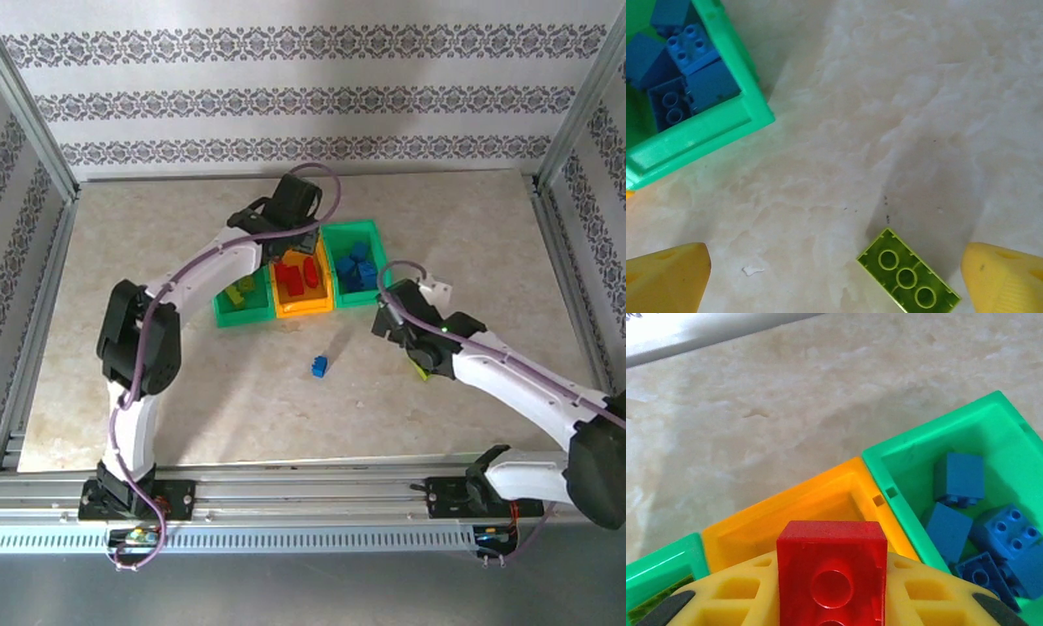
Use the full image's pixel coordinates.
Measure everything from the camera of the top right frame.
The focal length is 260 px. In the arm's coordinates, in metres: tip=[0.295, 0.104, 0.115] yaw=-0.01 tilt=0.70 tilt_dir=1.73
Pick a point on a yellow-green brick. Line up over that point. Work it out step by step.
Yellow-green brick: at (907, 278)
Where the gripper would land: (853, 237)
Error right in the picture ~ 0.036 m
Error up in the picture ~ -0.025 m
Picture right, in the arm's axes = (cos(yaw), sin(yaw)) = (cos(-0.01), sin(-0.01)) = (1.000, -0.010)
Picture up, in the arm's axes = (-sin(yaw), cos(yaw)) = (0.010, 1.000)
Move = error right * picture right + error up * picture up = 0.036 * (1.000, -0.010) + (-0.025) * (0.010, 1.000) = (0.036, -0.025) m
Target = tip + move = (0.295, 0.104) + (0.036, -0.025) = (0.331, 0.079) m
Distance to move = sqrt(0.036**2 + (-0.025)**2) = 0.044 m
Lined up before the move (within 0.02 m)? 0.044 >= 0.02, so no
